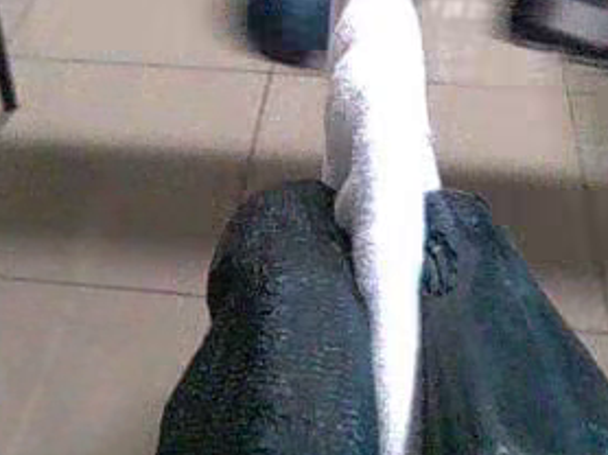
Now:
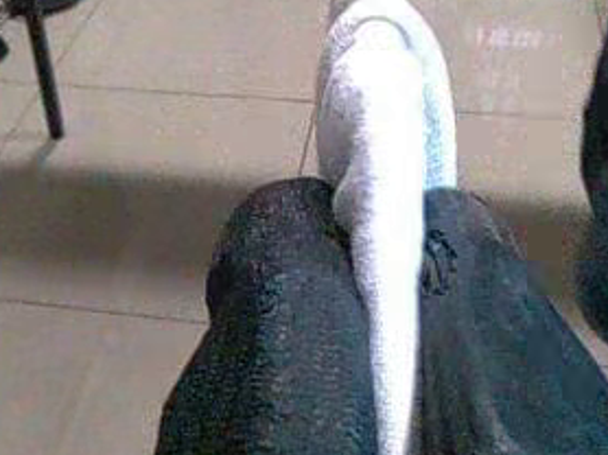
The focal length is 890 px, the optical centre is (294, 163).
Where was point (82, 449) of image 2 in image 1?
[39, 418]
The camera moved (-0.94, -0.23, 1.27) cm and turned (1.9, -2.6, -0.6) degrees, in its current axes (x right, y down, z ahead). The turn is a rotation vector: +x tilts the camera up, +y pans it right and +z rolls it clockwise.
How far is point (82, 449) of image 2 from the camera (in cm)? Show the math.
Same point in image 1: (39, 418)
Lens distortion: small
Corrected for the turn = (39, 418) rotated by (-1.9, 2.6, 0.6) degrees = (77, 445)
Disparity in x = 77 − 82 = -5 px, too small to triangulate
Depth by eye ≈ 104.9 cm
